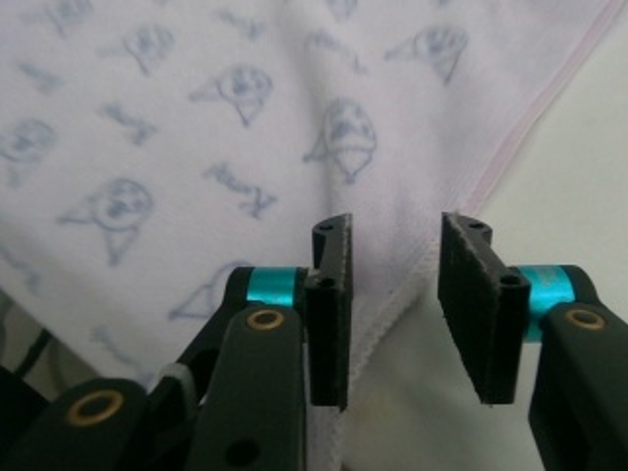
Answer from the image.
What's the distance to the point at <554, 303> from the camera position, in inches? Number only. 3
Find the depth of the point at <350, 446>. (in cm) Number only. 9
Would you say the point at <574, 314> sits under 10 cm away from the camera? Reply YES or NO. YES
